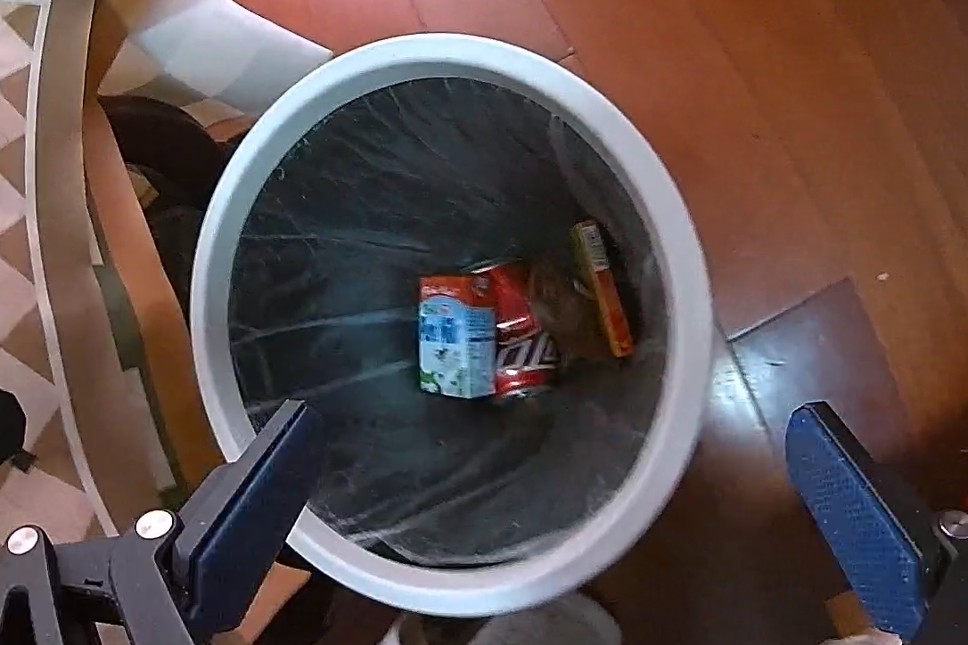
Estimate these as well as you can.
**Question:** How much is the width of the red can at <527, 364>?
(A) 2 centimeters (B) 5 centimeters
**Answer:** B

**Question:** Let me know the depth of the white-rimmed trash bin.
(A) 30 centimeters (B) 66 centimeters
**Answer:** A

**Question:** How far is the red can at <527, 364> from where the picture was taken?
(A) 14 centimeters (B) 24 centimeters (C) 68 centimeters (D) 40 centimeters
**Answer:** D

